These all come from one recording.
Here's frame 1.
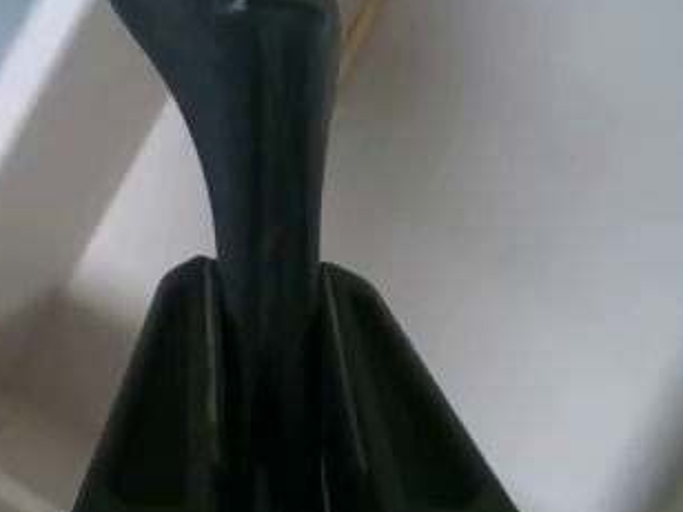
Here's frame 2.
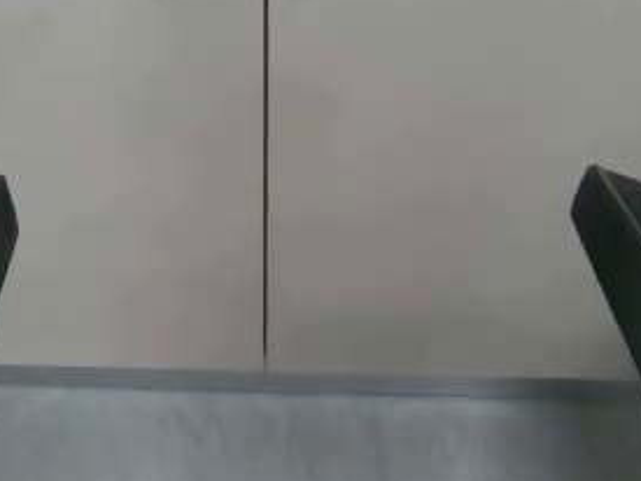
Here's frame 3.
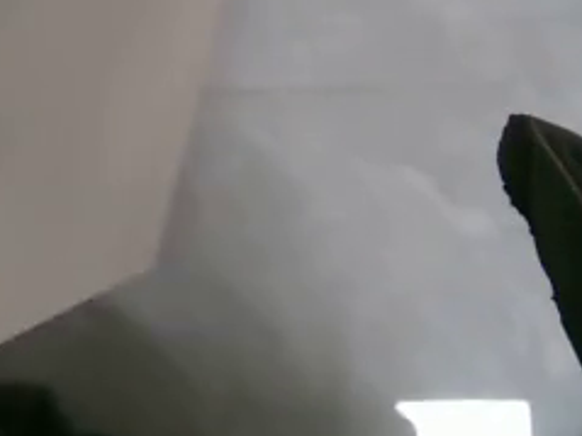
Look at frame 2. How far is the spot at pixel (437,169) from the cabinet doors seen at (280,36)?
15.3 centimetres

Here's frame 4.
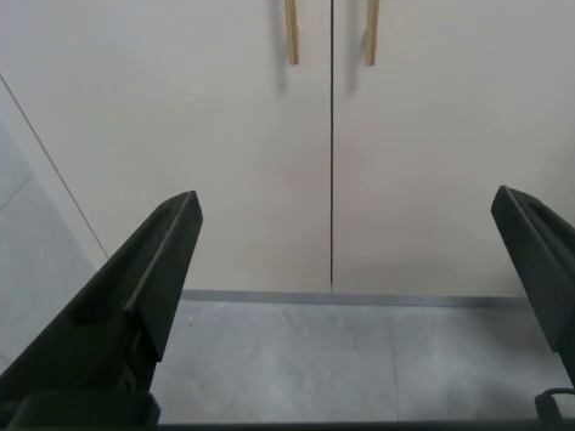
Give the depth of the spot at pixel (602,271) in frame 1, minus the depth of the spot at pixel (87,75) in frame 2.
-7.0 centimetres

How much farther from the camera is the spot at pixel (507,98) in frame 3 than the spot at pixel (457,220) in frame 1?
31.2 centimetres

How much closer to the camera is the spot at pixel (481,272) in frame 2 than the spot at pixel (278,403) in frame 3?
11.8 centimetres

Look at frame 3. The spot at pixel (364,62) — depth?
70.9 centimetres

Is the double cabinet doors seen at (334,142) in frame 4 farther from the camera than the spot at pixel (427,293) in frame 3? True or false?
false

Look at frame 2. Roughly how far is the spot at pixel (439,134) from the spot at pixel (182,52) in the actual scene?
18.1 centimetres

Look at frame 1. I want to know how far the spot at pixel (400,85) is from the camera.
40.6 centimetres

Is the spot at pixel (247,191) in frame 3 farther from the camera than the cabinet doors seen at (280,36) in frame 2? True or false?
true

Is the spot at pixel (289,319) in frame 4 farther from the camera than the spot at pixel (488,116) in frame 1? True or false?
true

